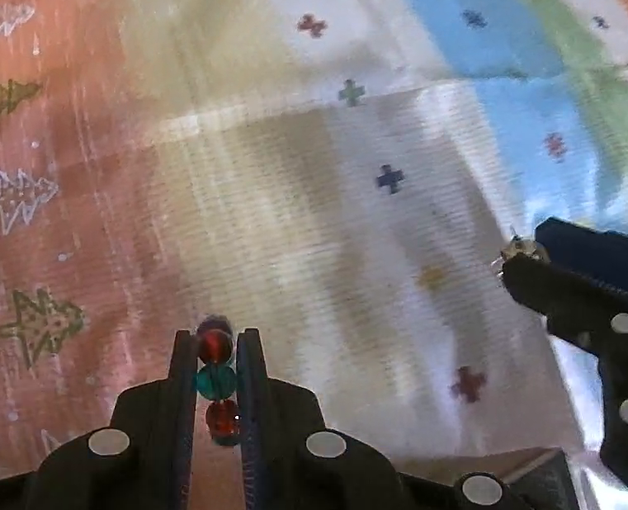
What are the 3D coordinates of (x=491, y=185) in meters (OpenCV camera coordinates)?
(0.107, -0.039, 0.288)

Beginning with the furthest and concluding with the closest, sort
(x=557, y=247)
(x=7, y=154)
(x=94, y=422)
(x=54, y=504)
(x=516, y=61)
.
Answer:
(x=516, y=61) → (x=7, y=154) → (x=94, y=422) → (x=557, y=247) → (x=54, y=504)

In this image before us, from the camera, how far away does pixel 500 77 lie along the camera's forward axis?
32.5 cm

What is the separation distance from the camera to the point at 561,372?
25.3 cm

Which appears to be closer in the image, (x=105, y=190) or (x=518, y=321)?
(x=105, y=190)

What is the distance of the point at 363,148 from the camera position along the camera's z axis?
0.897 ft

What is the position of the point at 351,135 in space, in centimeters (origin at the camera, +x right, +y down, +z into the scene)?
(2.2, -6.5, 27.4)

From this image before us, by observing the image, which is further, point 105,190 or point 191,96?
point 191,96

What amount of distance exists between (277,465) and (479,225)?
227 millimetres

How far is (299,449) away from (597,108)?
38.3 centimetres

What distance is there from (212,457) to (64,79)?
215 millimetres

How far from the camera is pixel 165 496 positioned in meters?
0.07

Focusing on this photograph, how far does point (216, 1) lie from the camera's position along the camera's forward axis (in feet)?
0.95

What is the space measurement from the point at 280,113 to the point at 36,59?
148mm

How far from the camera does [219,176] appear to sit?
25.1 centimetres

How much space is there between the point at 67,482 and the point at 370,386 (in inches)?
7.22

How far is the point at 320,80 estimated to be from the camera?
0.927 ft

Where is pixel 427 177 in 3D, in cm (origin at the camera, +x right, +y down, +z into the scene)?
(6.5, -4.2, 27.8)

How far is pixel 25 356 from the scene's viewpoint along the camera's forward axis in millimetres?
196

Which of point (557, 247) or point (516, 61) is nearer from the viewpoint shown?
point (557, 247)

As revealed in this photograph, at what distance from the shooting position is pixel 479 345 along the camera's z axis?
9.94 inches

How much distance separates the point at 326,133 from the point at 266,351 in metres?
0.12

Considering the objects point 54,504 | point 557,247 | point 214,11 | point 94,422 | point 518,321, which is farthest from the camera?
point 214,11
